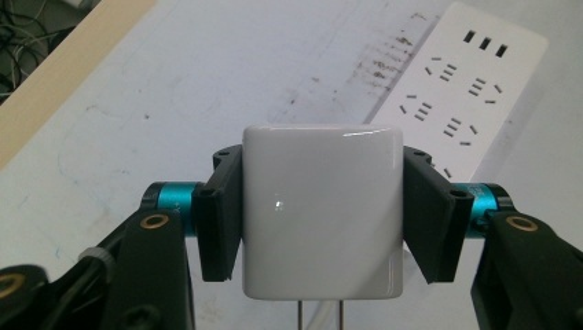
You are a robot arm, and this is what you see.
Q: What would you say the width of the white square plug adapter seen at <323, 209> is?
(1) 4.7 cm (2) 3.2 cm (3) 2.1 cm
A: 1
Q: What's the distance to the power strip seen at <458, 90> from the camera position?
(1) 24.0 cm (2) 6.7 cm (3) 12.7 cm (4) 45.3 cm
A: 1
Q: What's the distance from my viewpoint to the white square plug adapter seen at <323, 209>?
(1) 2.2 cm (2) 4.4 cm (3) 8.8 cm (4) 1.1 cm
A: 3
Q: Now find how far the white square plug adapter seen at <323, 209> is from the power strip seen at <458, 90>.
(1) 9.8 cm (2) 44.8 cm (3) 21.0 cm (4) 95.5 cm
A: 3
